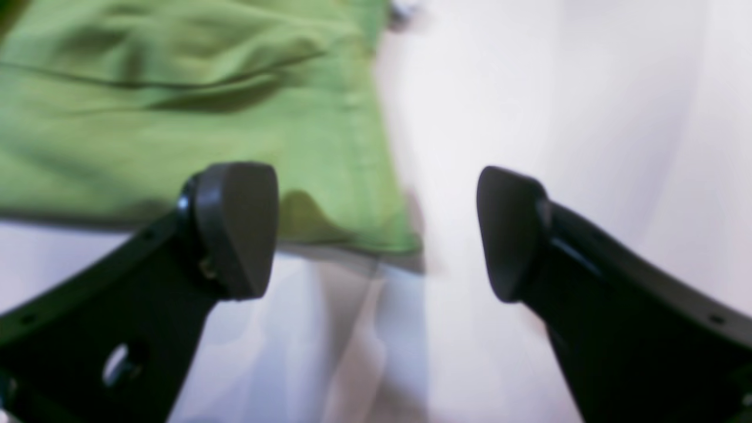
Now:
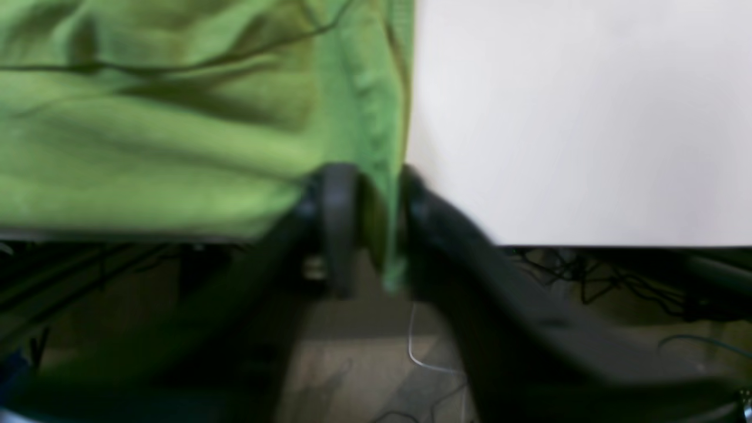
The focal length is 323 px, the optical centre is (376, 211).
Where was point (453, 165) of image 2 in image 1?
[475, 391]
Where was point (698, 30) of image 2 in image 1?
[664, 257]
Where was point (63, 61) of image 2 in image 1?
moved
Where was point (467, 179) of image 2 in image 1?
[487, 400]
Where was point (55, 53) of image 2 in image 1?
moved
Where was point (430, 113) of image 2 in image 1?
[454, 353]
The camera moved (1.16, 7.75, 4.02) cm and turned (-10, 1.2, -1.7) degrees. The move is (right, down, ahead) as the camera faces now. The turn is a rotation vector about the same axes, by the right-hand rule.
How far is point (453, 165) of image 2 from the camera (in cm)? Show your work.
In image 1: (475, 391)
Lens distortion: small
With the camera's turn undone = (475, 391) rotated by (10, -1.2, 1.7) degrees = (456, 325)
Shift in y = 325 − 165 = 160 px
Pixels from centre = 325 − 211 = 114 px
Depth = (focal length × move down − pixels from centre × move ahead) ÷ shift = (323 × 7.75 − 114 × 4.02) ÷ 160 = (2503.25 − 458.28) ÷ 160 = 2044.97 ÷ 160 = 12.8 cm
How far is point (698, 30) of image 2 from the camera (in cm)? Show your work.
In image 1: (664, 257)
Lens distortion: too large to triangulate
Estimated depth ≈ 13.7 cm
